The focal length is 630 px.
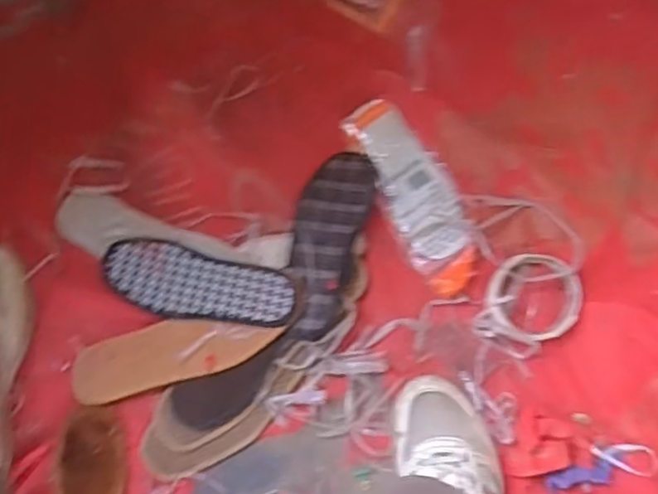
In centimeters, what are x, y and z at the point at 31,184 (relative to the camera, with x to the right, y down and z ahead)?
(-31.1, -6.5, 66.3)

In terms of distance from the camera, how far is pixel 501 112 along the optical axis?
27.32 inches

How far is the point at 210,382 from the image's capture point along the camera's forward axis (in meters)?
0.615

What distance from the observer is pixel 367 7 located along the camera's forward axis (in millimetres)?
718

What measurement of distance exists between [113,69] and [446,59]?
14.71 inches

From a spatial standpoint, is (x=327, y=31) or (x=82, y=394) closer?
(x=82, y=394)

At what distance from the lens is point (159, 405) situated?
618 mm

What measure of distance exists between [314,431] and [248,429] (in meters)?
0.064

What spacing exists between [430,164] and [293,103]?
163mm

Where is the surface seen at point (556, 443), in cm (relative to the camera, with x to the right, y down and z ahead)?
(20.8, 17.9, 58.1)

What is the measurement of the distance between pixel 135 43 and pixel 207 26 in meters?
0.084

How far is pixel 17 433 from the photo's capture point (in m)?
0.612

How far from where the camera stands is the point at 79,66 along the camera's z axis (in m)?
0.709

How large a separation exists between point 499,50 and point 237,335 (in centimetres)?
42.1

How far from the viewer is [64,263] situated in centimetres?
64.8

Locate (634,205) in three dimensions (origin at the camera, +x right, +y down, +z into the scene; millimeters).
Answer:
(327, -44, 679)

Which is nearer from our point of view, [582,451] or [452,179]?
[582,451]

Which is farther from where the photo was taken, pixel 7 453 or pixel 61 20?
pixel 61 20

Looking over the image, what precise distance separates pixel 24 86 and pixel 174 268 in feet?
0.876

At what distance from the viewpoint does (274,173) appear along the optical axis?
2.236 feet

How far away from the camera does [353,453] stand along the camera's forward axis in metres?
0.617
